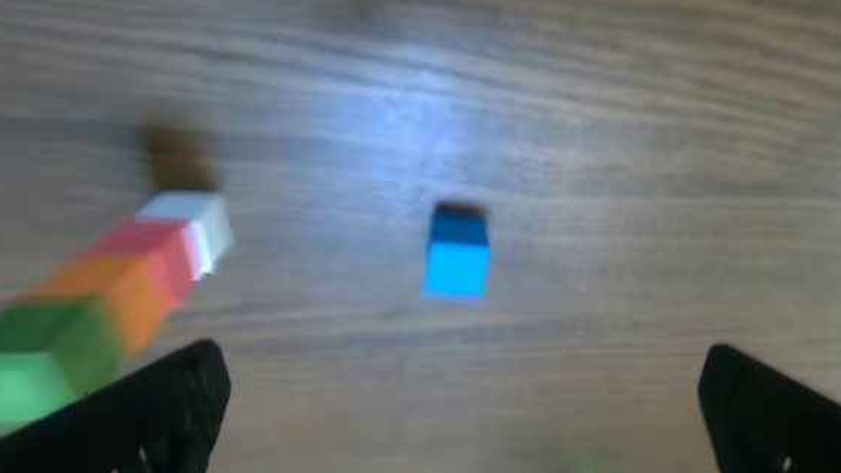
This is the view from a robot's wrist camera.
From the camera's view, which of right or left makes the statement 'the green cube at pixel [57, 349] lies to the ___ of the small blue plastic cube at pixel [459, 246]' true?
Left
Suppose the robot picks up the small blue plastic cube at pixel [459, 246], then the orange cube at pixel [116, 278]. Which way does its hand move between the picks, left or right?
Left
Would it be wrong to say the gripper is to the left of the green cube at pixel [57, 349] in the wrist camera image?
Yes
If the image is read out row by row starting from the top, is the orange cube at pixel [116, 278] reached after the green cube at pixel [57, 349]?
No
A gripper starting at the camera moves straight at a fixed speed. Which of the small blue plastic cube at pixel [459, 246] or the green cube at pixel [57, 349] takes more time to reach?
The small blue plastic cube
